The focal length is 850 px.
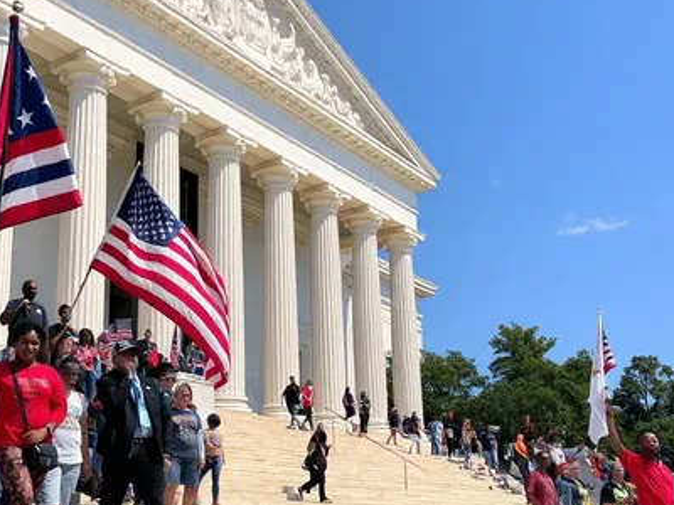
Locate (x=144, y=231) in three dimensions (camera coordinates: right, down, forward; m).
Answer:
(-2.07, -0.23, 8.99)

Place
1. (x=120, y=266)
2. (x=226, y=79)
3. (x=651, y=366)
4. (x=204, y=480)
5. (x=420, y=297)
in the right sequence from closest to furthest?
(x=120, y=266), (x=204, y=480), (x=226, y=79), (x=420, y=297), (x=651, y=366)

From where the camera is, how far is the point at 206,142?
1068 inches

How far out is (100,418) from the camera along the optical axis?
30.5 feet

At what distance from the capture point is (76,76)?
22.0m

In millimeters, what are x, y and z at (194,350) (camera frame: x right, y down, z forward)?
(-3998, 2770, 23631)

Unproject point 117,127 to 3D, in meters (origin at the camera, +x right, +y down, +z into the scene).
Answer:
(-7.35, -4.20, 27.95)

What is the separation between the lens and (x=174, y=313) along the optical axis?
873 cm

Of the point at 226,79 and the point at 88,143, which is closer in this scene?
the point at 88,143

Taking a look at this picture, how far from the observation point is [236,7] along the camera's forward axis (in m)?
28.9

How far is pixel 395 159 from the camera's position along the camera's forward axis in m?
35.5

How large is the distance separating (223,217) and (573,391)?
45781 mm

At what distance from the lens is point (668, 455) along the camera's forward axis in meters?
65.6

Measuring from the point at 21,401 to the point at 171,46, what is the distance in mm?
20326

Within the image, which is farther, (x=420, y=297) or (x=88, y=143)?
(x=420, y=297)

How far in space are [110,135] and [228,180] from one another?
15.0 ft

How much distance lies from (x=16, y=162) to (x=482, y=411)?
54.8 metres

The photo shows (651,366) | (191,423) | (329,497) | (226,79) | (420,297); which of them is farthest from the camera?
(651,366)

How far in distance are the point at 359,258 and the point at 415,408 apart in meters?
6.28

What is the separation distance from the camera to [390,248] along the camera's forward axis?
37065 mm

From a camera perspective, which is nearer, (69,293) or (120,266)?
(120,266)

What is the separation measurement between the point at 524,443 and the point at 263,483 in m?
11.8

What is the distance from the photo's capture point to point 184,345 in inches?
1003
